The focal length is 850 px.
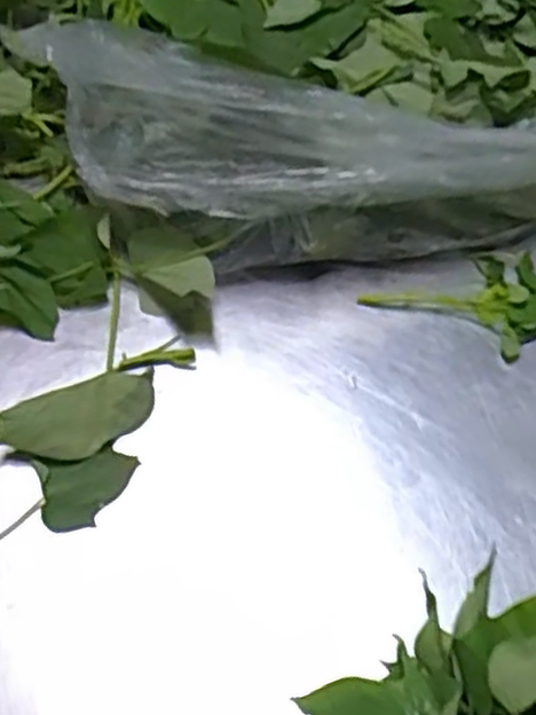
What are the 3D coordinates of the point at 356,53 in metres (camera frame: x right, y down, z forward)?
(0.065, -0.222, 0.636)

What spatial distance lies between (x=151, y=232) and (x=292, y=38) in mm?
174

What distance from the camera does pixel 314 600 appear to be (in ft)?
1.757

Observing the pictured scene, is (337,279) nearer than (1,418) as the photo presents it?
No

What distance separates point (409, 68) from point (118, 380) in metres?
0.306

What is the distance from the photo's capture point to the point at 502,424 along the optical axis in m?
0.595

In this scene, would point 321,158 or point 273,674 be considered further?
point 321,158

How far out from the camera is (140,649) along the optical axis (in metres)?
0.522

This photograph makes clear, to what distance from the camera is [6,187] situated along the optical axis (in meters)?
0.696

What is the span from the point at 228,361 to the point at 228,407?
0.141ft

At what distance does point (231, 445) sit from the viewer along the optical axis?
594 millimetres

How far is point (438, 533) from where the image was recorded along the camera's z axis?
0.555 meters

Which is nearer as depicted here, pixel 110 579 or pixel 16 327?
pixel 110 579

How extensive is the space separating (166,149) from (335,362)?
0.630 ft

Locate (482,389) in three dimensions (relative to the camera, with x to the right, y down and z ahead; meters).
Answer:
(0.154, 0.023, 0.610)

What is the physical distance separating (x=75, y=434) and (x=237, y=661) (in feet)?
0.608

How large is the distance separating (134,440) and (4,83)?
359 mm

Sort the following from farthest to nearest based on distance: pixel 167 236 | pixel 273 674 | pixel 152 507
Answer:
1. pixel 167 236
2. pixel 152 507
3. pixel 273 674

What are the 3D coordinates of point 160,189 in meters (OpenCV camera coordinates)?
(-0.077, -0.119, 0.616)

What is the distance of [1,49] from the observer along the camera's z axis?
30.86 inches

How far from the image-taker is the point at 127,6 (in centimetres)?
67.0

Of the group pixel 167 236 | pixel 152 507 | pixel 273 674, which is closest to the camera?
pixel 273 674

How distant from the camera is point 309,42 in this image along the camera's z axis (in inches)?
24.67
